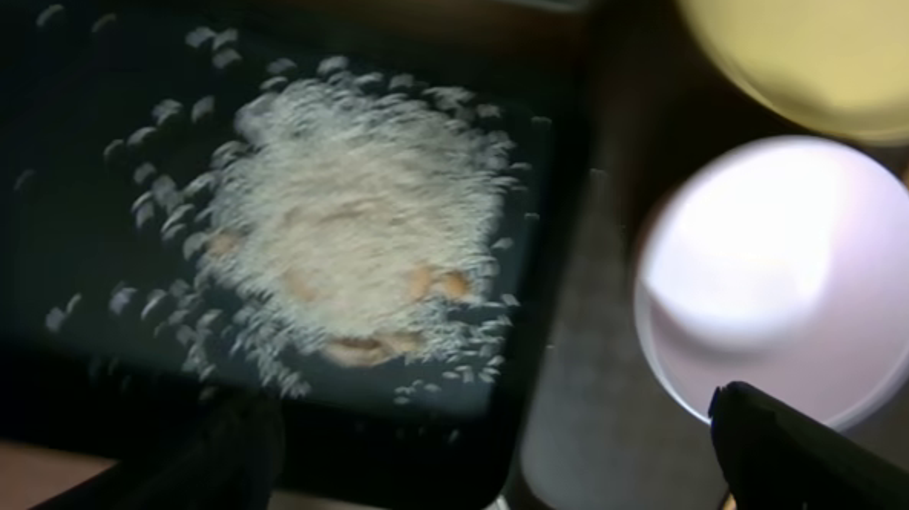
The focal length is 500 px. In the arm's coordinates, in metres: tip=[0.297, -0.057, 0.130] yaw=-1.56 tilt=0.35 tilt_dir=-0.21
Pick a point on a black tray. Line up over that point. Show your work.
Black tray: pixel (97, 394)
Going straight down, the gripper lands at: (468, 276)
Offset right in the picture: about -0.171 m
Offset up in the picture: about -0.056 m
Picture right, in the arm's axes = (cos(yaw), sin(yaw)) = (cos(-1.56), sin(-1.56)) = (0.011, -1.000)
Picture up, in the arm's axes = (-sin(yaw), cos(yaw)) = (1.000, 0.011)
Move = offset right * picture right + offset up * picture up = -0.171 * (0.011, -1.000) + (-0.056) * (1.000, 0.011) = (-0.058, 0.170) m
Goal = tip + move = (0.297, -0.057) + (-0.058, 0.170) = (0.239, 0.113) m
Distance to move = sqrt((-0.058)^2 + 0.170^2) = 0.180 m
Lined up already (within 0.02 m)? 0.180 >= 0.02, so no
